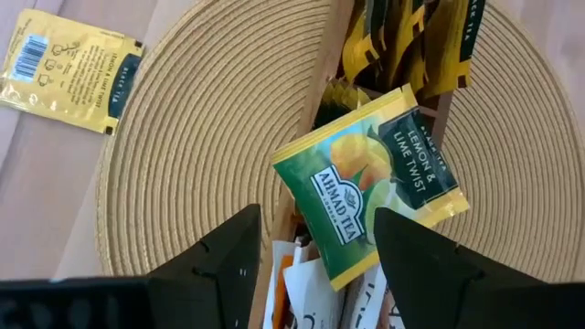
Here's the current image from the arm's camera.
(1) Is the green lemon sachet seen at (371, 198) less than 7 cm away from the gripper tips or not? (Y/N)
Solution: Y
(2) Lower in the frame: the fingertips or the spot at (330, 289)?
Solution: The spot at (330, 289)
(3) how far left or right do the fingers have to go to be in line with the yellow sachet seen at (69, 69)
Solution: Left 15.2 cm
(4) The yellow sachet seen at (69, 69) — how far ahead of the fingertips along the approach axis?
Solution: 9.6 cm
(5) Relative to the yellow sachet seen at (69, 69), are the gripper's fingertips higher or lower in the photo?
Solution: Lower
